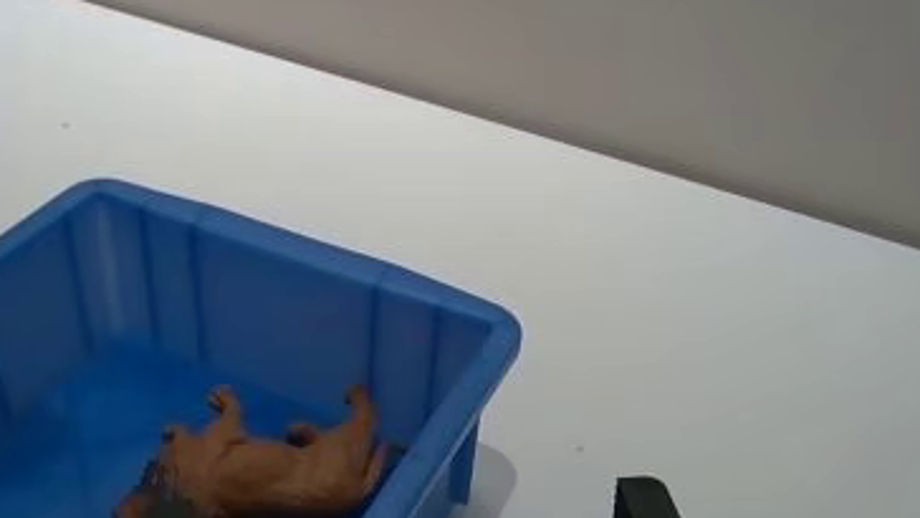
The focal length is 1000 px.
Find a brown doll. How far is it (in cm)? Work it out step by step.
Pixel: (238, 478)
Endpoints: (132, 491), (376, 427)
Size in pixels = √((376 − 132)² + (491 − 427)²) = 252 px
Physical size ≈ 8.3 cm
Distance from the camera = focal length × physical size / size in pixels = 1000 × 8.3 / 252 = 32.9 cm
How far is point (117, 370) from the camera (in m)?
0.39
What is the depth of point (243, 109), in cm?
58.2
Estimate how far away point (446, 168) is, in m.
0.54
